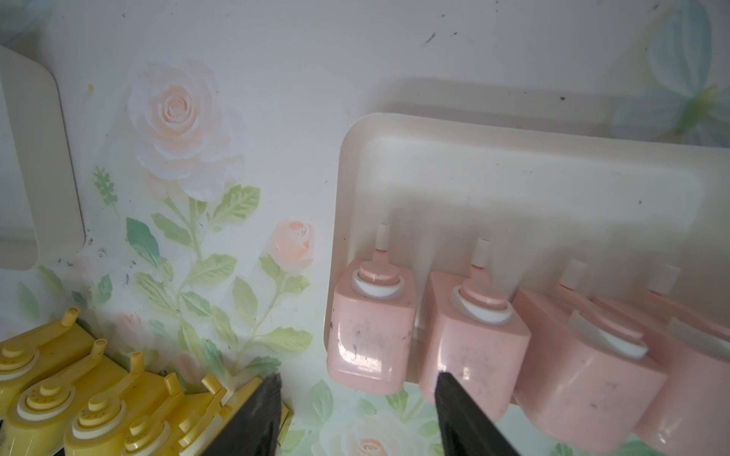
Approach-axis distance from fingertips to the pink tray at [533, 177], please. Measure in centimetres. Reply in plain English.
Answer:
I'd say 13.6 centimeters.
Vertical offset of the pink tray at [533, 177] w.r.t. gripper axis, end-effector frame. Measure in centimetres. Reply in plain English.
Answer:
Looks like 3.8 centimeters up.
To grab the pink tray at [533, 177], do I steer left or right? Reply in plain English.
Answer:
Hmm, right.
